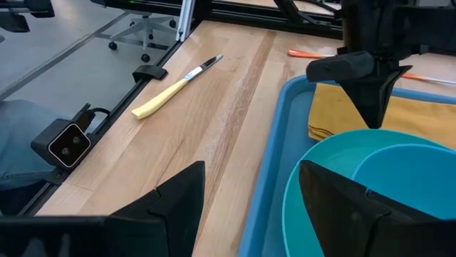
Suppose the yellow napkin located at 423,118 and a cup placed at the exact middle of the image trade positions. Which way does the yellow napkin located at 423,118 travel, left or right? left
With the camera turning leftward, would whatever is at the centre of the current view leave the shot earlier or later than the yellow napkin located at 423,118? later
